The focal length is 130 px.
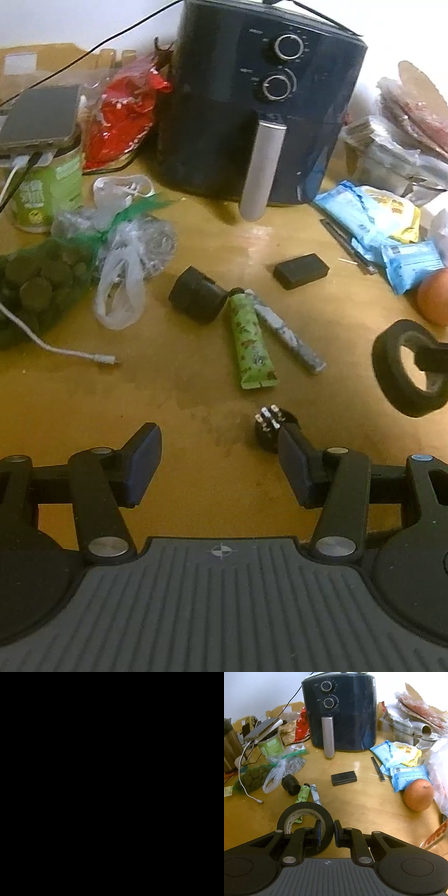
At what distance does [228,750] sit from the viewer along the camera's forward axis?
42.5 centimetres

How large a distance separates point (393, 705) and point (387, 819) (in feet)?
1.222

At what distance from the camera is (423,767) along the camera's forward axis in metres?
0.324

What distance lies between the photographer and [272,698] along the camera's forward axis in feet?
2.335

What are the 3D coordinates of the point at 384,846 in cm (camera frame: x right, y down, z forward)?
(3.0, 3.6, 6.8)

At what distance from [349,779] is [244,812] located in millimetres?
325

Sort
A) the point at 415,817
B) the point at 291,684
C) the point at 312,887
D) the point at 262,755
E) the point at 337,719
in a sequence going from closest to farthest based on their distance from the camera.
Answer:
the point at 312,887, the point at 415,817, the point at 337,719, the point at 262,755, the point at 291,684

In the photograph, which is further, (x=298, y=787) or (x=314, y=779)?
(x=314, y=779)

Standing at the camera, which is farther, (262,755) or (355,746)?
(262,755)

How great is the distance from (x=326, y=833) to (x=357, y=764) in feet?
1.026

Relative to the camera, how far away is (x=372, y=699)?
0.335m

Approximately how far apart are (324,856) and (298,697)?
867 millimetres

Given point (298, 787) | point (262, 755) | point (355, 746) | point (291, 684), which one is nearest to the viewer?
point (298, 787)

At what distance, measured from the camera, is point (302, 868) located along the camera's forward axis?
4.6 centimetres

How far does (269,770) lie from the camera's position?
1.298 feet

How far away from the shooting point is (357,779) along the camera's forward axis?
0.366 meters

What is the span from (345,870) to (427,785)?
286mm

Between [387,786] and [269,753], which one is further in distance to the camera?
[269,753]

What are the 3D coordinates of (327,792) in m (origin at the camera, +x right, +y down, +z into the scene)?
(-0.022, 0.021, 0.343)

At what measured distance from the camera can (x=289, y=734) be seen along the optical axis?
60.7 centimetres

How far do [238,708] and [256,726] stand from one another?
1.768 ft

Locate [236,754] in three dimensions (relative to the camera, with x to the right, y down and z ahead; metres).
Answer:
(-0.459, -0.148, 0.465)

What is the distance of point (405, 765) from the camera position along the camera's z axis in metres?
0.360
